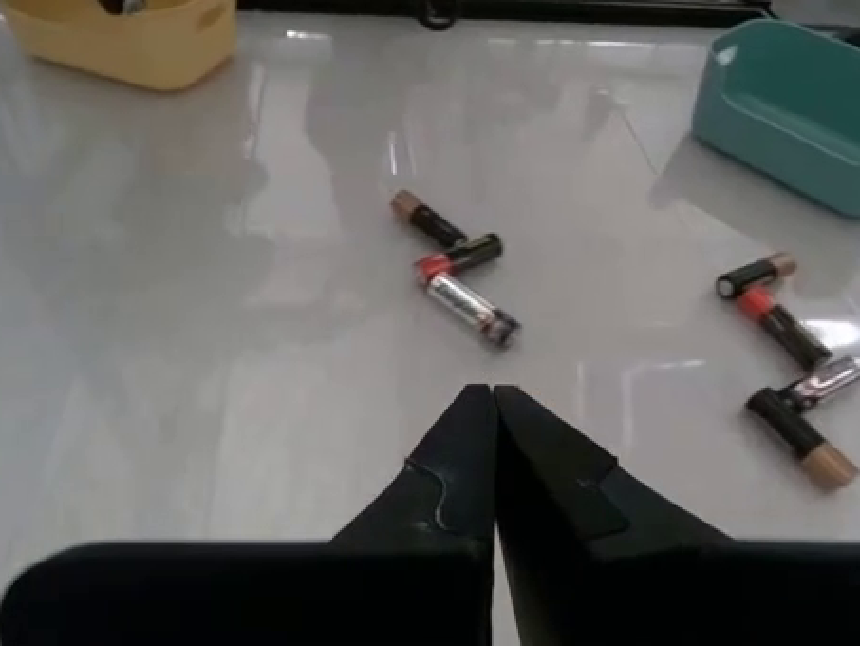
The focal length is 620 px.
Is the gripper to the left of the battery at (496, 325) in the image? Yes.
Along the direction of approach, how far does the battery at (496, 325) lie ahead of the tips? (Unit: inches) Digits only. 6.8
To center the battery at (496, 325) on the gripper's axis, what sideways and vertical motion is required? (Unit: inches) right 0.8, down 2.1
